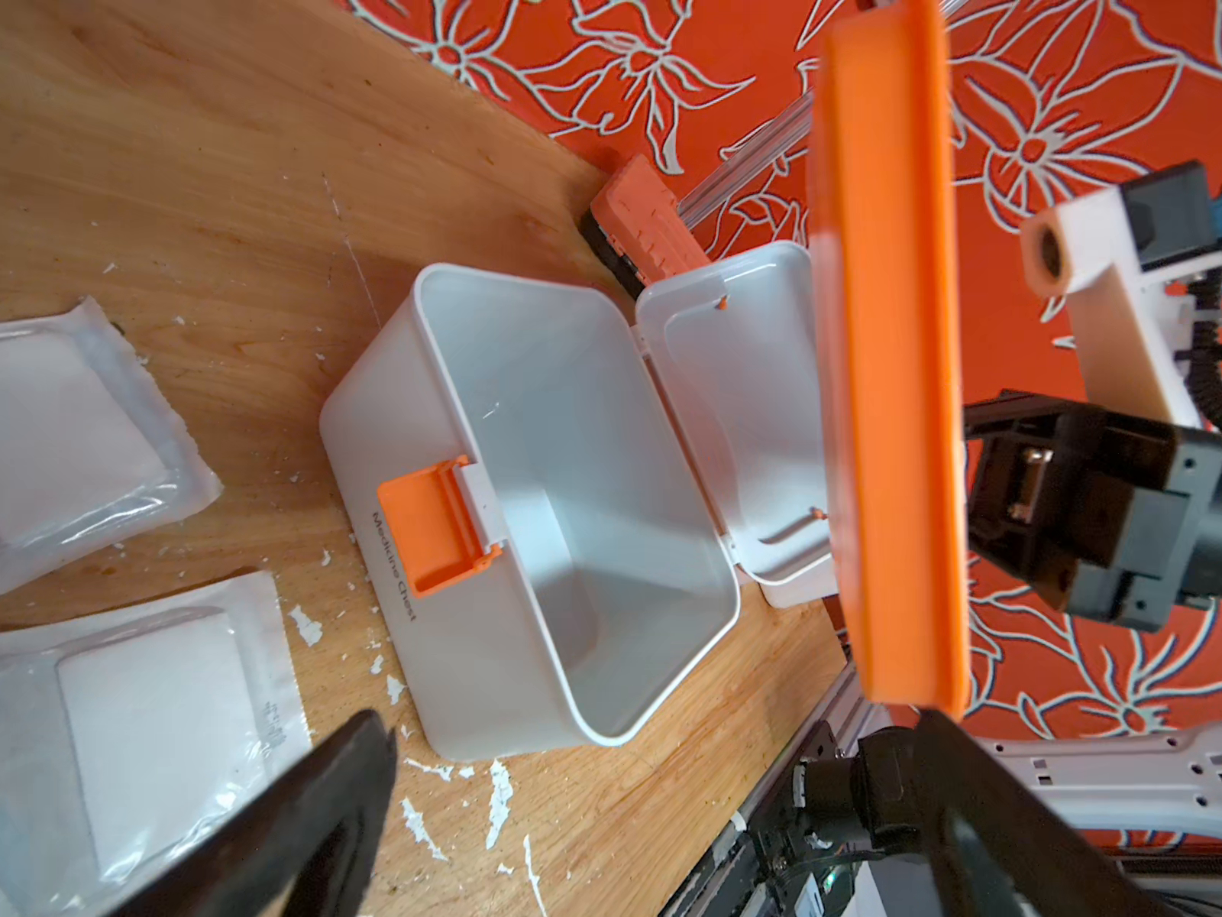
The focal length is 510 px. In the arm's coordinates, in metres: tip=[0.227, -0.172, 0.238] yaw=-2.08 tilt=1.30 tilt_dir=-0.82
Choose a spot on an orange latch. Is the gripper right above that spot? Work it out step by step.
Orange latch: pixel (444, 552)
Spot straight below the gripper: (253, 824)
Error right in the picture ≈ 0.003 m
Error up in the picture ≈ 0.079 m
Picture right, in the arm's axes = (cos(yaw), sin(yaw)) = (cos(-2.08), sin(-2.08)) = (-0.487, -0.873)
Picture up, in the arm's axes = (-sin(yaw), cos(yaw)) = (0.873, -0.487)
Move = error right × picture right + error up × picture up = 0.003 × (-0.487, -0.873) + 0.079 × (0.873, -0.487) = (0.068, -0.041) m
Target = tip + move = (0.227, -0.172) + (0.068, -0.041) = (0.295, -0.213) m
Length of the move = √(0.068² + (-0.041)²) = 0.079 m
Lined up (within 0.02 m)? 0.079 ≥ 0.02, so no
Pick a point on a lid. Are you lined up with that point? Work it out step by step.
Lid: pixel (734, 406)
Spot straight below the gripper: (253, 824)
Error right in the picture ≈ 0.173 m
Error up in the picture ≈ 0.246 m
Picture right, in the arm's axes = (cos(yaw), sin(yaw)) = (cos(-2.08), sin(-2.08)) = (-0.487, -0.873)
Picture up, in the arm's axes = (-sin(yaw), cos(yaw)) = (0.873, -0.487)
Move = error right × picture right + error up × picture up = 0.173 × (-0.487, -0.873) + 0.246 × (0.873, -0.487) = (0.131, -0.271) m
Target = tip + move = (0.227, -0.172) + (0.131, -0.271) = (0.358, -0.443) m
Length of the move = √(0.131² + (-0.271)²) = 0.301 m
Lined up (within 0.02 m)? 0.301 ≥ 0.02, so no
